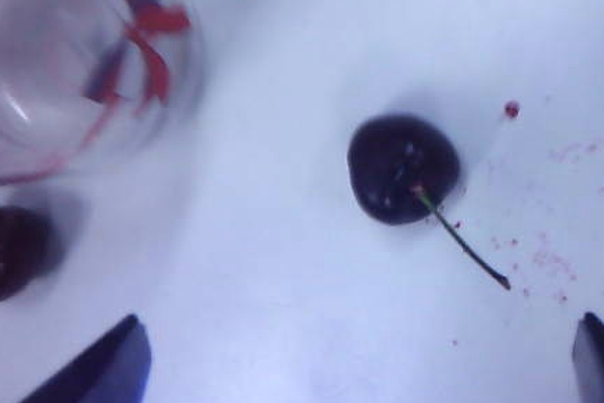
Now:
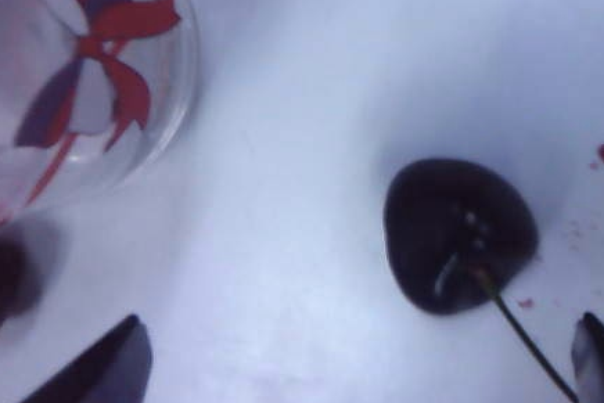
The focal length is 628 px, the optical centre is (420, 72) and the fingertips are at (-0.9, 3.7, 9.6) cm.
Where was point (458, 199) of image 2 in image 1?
[401, 137]
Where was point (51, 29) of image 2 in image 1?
[109, 16]
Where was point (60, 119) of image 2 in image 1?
[108, 83]
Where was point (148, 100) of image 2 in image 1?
[167, 80]
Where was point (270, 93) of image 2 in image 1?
[259, 79]
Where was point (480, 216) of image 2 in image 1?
[416, 146]
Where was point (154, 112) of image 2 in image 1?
[170, 91]
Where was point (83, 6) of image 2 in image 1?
[130, 4]
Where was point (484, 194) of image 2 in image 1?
[420, 133]
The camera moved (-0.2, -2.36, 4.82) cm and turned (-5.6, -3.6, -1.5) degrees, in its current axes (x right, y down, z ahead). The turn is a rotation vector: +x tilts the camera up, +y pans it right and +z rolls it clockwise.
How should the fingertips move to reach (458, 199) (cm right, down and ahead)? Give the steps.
Same point in image 1: (401, 137)
Lens distortion: small
With the camera's turn undone = (401, 137) rotated by (5.6, 3.6, 1.5) degrees = (440, 75)
Parallax in y = 75 − 199 = -124 px
Pixels from centre = 75 − 72 = 3 px
Depth = (focal length × move down − pixels from centre × move ahead) ÷ parallax = (628 × (-2.36) − 3 × 4.82) ÷ (-124) = (-1482.08 − 14.46) ÷ (-124) = -1496.54 ÷ (-124) = 12.1 cm
Right of the camera = (x − centre x) × depth ÷ focal length = (458 − 420) × 12.1 ÷ 628 = 0.7 cm
Down from the camera = (y − centre y) × depth ÷ focal length = (199 − 72) × 12.1 ÷ 628 = 2.4 cm
Offset = (right, down, depth) − fingertips = (0.7, 2.4, 12.1) − (-0.9, 3.7, 9.6) = (1.6, -1.3, 2.5) cm
Would the fingertips close on that exact spot? no
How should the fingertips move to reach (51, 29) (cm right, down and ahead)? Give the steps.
Same point in image 1: (109, 16)
Lens distortion: small
With the camera's turn undone = (109, 16) rotated by (5.6, 3.6, 1.5) degrees = (155, -52)
Parallax in x = 155 − 51 = 104 px
Pixels from centre = 155 − 420 = -265 px
Depth = (focal length × move right − pixels from centre × move ahead) ÷ parallax = (628 × (-0.2) − (-265) × 4.82) ÷ 104 = (-125.6 − (-1277.3)) ÷ 104 = 1151.7 ÷ 104 = 11.1 cm
Right of the camera = (x − centre x) × depth ÷ focal length = (51 − 420) × 11.1 ÷ 628 = -6.5 cm
Down from the camera = (y − centre y) × depth ÷ focal length = (29 − 72) × 11.1 ÷ 628 = -0.8 cm
Offset = (right, down, depth) − fingertips = (-6.5, -0.8, 11.1) − (-0.9, 3.7, 9.6) = (-5.6, -4.5, 1.5) cm
Would the fingertips close on that exact spot? no
